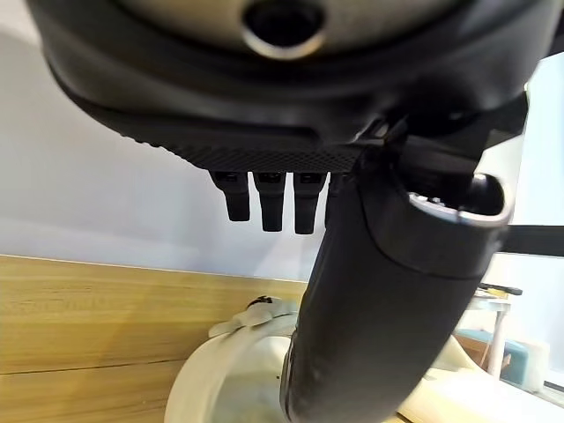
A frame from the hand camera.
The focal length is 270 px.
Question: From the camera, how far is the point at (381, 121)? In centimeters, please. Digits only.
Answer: 5.3

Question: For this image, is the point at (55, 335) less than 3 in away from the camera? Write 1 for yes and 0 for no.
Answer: 0

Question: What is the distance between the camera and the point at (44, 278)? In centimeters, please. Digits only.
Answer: 16.9

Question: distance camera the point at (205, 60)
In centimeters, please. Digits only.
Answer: 4.5

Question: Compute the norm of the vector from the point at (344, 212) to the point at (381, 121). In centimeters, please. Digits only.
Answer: 2.0

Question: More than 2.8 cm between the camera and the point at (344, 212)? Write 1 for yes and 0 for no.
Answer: 1

